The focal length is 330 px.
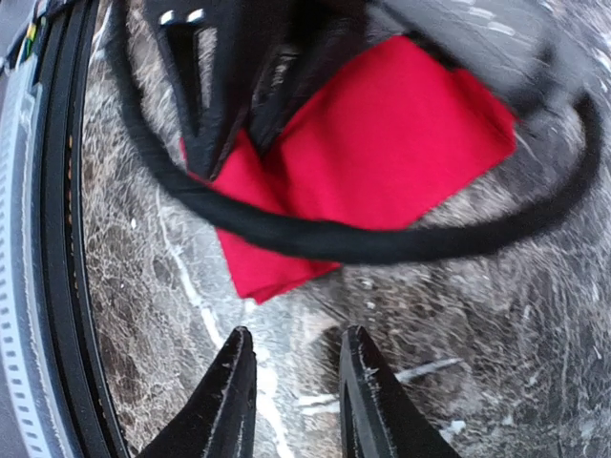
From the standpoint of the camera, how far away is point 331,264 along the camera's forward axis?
131 millimetres

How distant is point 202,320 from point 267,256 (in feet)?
0.18

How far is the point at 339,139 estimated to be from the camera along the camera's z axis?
14.1 cm

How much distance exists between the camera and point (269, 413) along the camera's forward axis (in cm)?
13.1

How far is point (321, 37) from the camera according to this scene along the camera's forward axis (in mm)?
104

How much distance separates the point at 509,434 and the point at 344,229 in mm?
123

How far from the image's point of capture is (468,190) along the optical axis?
0.13 meters

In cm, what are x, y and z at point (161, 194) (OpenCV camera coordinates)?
(-6.9, -1.8, 15.8)

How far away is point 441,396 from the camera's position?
117 millimetres

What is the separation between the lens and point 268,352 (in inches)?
5.32

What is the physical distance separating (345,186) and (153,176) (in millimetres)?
100

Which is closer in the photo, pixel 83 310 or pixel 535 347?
pixel 535 347

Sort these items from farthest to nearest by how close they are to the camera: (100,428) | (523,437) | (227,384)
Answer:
(100,428)
(523,437)
(227,384)

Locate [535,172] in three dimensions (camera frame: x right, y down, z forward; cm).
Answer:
(10.9, -2.6, 12.0)

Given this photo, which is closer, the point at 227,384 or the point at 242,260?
the point at 227,384

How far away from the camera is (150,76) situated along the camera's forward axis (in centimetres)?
17.4

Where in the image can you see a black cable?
(382, 239)

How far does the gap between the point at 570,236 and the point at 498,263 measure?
4.1 cm
